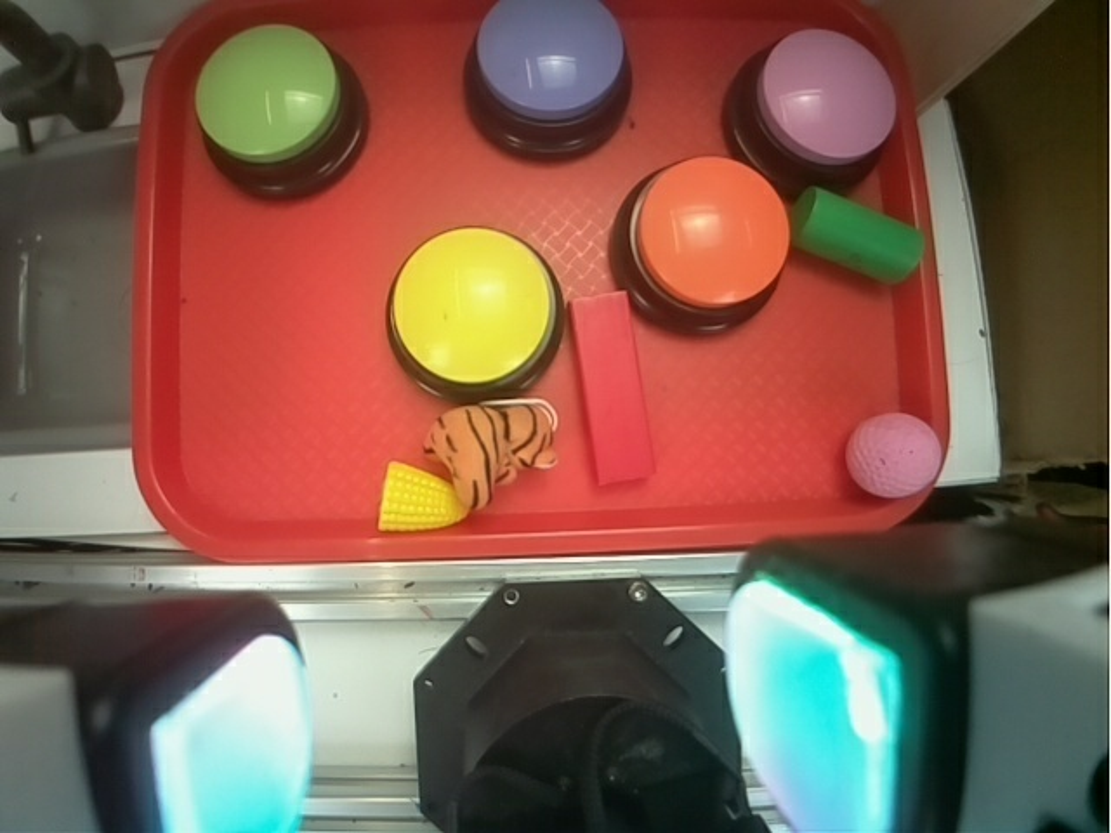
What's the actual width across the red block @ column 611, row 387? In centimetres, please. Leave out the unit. 3
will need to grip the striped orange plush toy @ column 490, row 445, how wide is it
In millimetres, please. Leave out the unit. 37
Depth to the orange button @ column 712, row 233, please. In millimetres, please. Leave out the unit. 261
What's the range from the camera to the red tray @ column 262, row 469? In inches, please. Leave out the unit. 11
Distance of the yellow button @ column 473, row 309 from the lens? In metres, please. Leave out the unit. 0.26
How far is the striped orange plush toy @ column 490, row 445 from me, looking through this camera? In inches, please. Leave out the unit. 10
